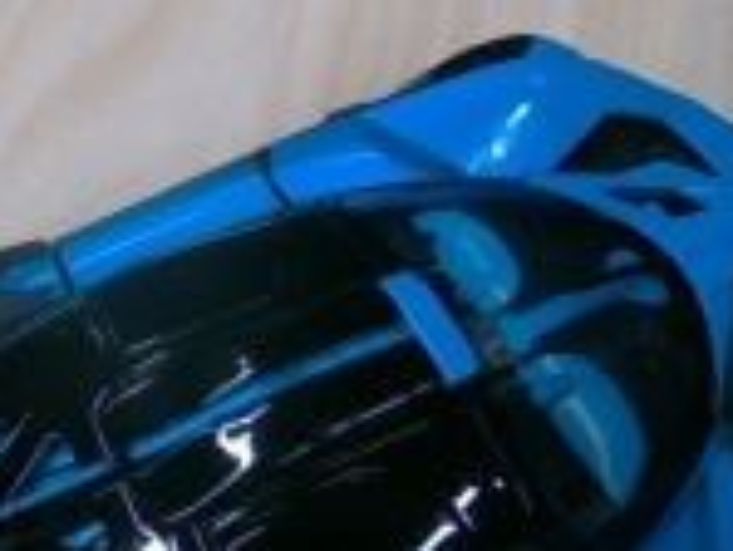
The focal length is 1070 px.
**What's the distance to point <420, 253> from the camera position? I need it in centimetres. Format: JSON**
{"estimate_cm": 10.6}

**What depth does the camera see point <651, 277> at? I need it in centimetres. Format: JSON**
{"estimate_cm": 11.5}

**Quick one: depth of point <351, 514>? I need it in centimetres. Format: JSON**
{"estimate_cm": 8.8}

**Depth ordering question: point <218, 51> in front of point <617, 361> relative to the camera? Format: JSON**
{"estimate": false}

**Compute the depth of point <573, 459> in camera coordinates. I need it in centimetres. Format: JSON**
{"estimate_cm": 10.1}

